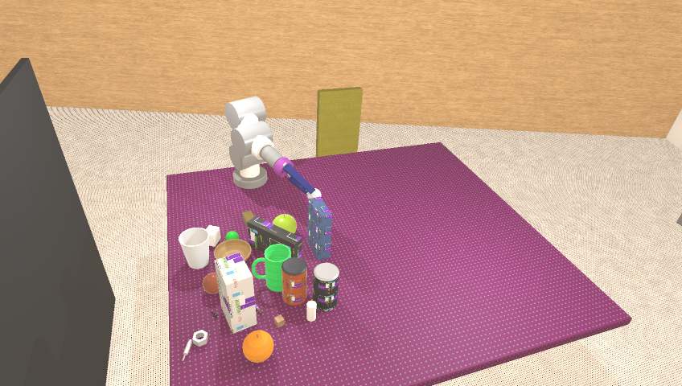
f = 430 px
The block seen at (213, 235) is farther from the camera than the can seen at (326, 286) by 0.22 metres.
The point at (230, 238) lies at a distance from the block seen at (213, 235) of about 0.05 metres.
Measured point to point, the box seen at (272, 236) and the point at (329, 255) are 0.19 metres apart.
